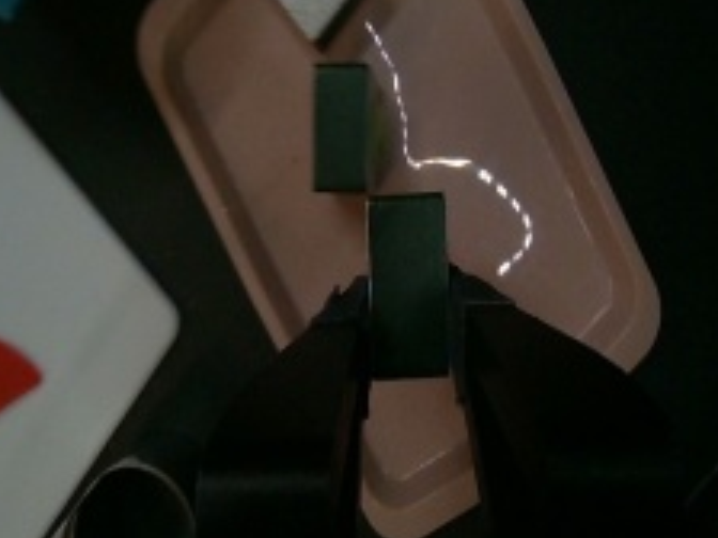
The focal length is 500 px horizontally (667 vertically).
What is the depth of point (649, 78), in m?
0.22
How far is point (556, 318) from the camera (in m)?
0.22
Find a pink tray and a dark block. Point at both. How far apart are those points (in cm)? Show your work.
Pink tray: at (514, 120), depth ≈ 22.0 cm
Dark block: at (338, 120), depth ≈ 18.4 cm
Gap in the image plane ≈ 7.4 cm
Depth gap = 22.0 - 18.4 = 3.6 cm
Distance = √(gap in the image plane² + depth gap²) = √(7.4² + 3.6²) = 8.2 cm
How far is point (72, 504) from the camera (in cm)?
23.8
